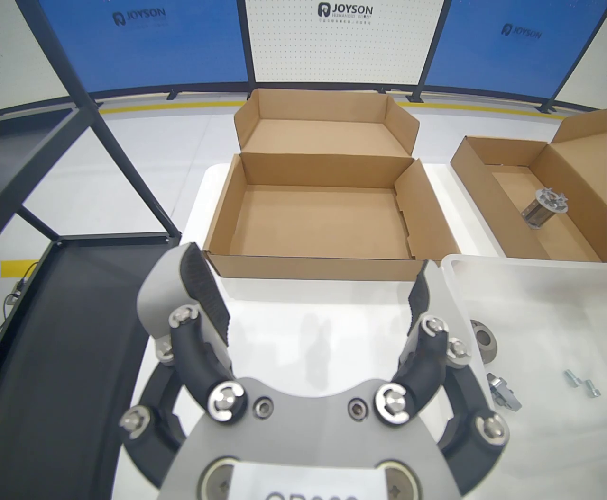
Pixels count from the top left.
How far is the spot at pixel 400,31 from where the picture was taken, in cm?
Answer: The depth is 136.2 cm.
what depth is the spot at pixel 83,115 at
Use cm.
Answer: 32.4 cm or so.
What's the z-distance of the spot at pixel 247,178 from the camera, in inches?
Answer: Maybe 16.8 in.
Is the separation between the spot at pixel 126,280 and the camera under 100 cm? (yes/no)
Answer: Yes.
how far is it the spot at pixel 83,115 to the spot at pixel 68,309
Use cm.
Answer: The distance is about 42.3 cm.
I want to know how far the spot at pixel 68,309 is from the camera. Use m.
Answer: Roughly 0.485 m.
